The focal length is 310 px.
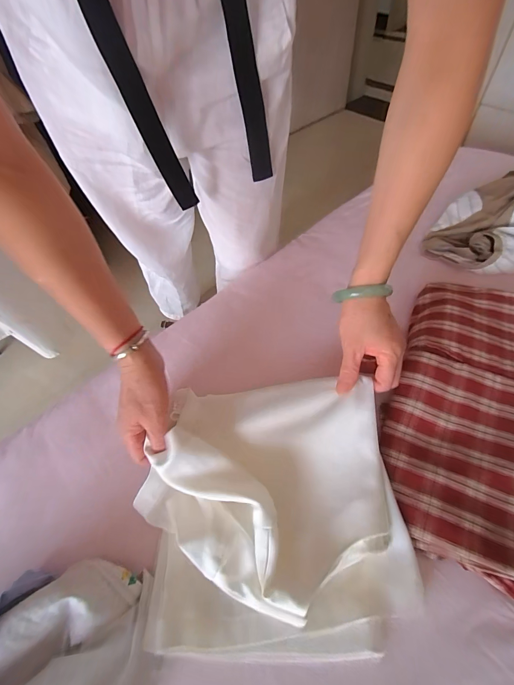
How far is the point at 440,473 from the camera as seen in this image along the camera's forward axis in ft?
1.063

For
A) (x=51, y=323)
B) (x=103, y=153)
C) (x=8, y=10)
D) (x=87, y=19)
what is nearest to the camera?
(x=87, y=19)

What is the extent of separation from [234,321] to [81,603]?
0.372 meters

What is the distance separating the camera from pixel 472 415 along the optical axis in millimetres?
360

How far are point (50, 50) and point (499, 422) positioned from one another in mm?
705

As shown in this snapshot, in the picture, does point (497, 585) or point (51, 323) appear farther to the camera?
point (51, 323)

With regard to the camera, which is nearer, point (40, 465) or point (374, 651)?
point (374, 651)

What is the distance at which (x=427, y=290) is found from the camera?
470 mm

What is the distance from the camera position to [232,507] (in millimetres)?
332

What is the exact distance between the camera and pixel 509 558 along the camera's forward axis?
0.900ft

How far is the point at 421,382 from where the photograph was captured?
0.372 meters

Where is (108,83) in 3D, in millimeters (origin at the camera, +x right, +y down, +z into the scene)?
(-178, -311, 373)

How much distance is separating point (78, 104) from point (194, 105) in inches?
6.46

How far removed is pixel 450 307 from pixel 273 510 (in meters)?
0.350

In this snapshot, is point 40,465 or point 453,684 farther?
point 40,465

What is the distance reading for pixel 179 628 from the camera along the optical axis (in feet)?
0.923

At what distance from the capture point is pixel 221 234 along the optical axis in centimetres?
56.6

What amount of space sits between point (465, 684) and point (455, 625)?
1.46 inches

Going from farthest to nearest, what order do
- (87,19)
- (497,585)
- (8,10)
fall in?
(8,10) > (87,19) > (497,585)

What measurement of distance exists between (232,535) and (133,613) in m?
0.109

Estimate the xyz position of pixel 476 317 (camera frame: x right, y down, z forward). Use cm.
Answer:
(29.8, -3.3, 42.1)

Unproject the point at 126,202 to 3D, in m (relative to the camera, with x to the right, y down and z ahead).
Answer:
(-0.243, -0.262, 0.580)

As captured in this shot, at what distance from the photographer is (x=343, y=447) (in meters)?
0.337
